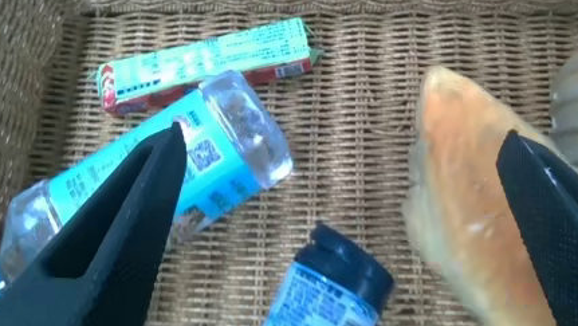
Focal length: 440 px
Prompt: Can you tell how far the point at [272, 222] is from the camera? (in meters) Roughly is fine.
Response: 0.25 meters.

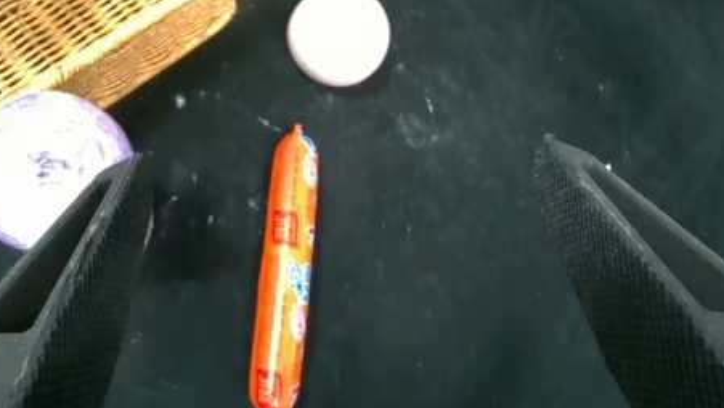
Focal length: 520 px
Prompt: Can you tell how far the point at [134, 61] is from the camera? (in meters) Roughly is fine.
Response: 0.28 meters.

